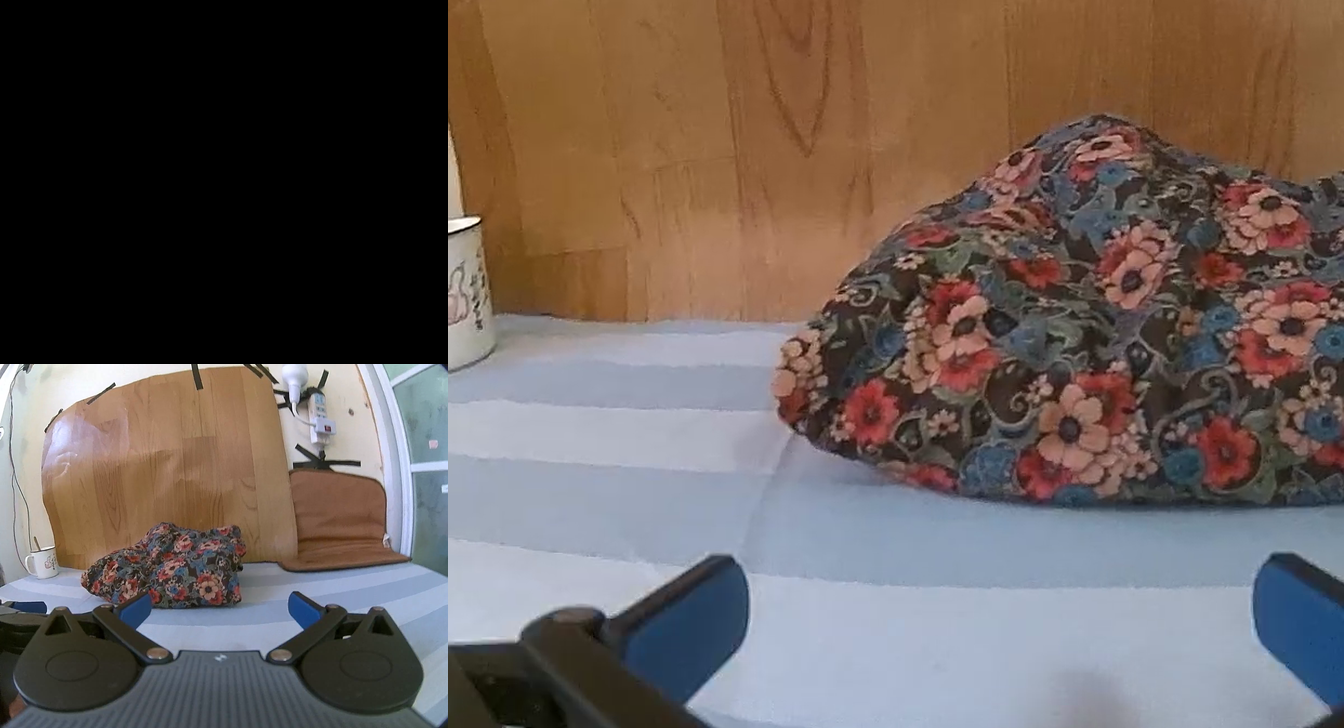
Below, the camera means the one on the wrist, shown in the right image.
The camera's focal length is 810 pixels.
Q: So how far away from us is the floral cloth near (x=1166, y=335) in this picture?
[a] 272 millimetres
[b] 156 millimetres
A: a
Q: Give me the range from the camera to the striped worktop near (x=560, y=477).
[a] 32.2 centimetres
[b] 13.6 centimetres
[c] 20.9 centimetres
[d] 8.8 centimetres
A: a
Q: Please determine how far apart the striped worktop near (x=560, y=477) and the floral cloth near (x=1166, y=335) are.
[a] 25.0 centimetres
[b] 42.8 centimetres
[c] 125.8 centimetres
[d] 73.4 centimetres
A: a
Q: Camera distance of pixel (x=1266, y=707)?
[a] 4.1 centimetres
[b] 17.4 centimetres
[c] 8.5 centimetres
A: b
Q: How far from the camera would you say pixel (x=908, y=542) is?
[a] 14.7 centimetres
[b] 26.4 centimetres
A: b
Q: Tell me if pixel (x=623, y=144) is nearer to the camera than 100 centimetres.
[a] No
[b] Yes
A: b
